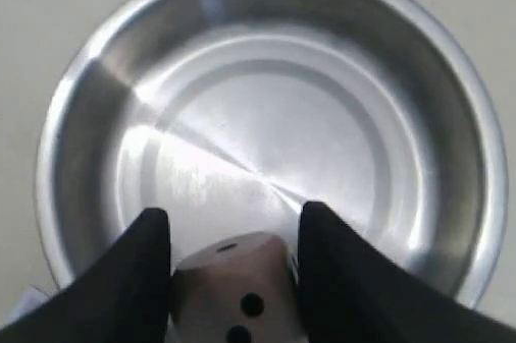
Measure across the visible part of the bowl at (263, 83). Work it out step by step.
Actual size: about 17.2 cm
Edge pixels: (48, 114), (501, 135)
Size in pixels = sqrt((501 - 48)^2 + (135 - 114)^2) = 453 px
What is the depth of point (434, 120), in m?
0.207
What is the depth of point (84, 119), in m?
0.216
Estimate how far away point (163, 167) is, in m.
0.239
